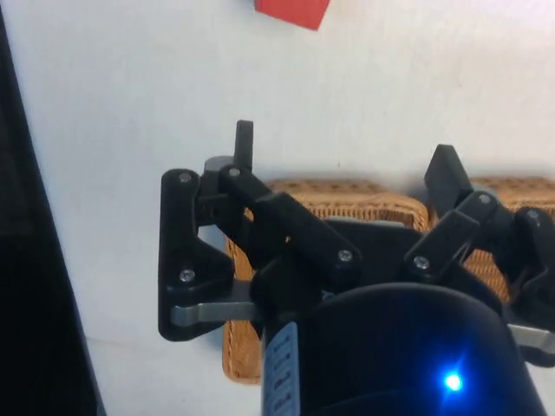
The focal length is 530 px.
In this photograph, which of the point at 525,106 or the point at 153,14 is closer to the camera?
the point at 153,14

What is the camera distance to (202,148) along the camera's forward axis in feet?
1.68

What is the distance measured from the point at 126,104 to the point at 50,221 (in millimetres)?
163

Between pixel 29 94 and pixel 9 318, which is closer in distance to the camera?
pixel 29 94

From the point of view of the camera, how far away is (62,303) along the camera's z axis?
619 millimetres

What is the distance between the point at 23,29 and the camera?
429mm

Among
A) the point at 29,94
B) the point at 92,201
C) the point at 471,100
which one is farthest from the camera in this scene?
the point at 92,201

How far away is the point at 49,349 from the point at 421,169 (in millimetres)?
494

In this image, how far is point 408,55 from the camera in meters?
0.47

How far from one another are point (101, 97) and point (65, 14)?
2.91 inches

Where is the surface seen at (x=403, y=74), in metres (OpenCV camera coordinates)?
(0.113, -0.130, 0.483)

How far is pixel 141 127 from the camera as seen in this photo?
0.49 m

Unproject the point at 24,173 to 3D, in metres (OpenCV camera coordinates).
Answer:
(-0.240, -0.041, 0.502)

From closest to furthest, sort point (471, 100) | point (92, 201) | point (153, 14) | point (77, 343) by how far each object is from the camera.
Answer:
point (153, 14)
point (471, 100)
point (92, 201)
point (77, 343)

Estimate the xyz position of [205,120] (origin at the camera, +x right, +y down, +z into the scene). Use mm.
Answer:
(-70, -90, 495)

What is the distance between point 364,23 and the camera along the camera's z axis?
0.45 meters

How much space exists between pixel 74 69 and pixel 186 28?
104 millimetres

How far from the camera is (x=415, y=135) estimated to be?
526 mm

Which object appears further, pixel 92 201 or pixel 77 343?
pixel 77 343

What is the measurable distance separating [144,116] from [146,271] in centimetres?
20.2

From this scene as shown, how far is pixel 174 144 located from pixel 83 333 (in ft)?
1.01

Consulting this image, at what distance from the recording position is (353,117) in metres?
0.51

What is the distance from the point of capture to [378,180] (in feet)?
1.83
